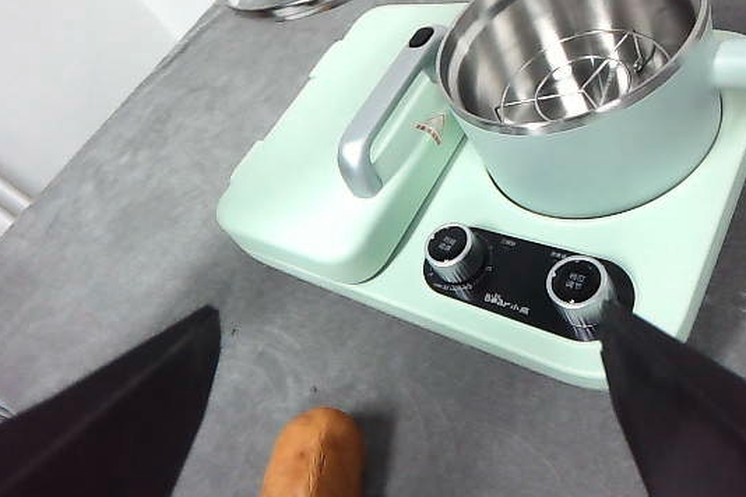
Q1. Seen from the camera, is the motion right or left when the hand shifts sideways from where the dial @ <456, 251> is to where the potato @ <316, 465> is?
A1. left

Q2. Sweeping the potato @ <316, 465> farther from the dial @ <456, 251>: fingers go on which side of the potato @ <316, 465>, left or right, in the camera view?
A2. right

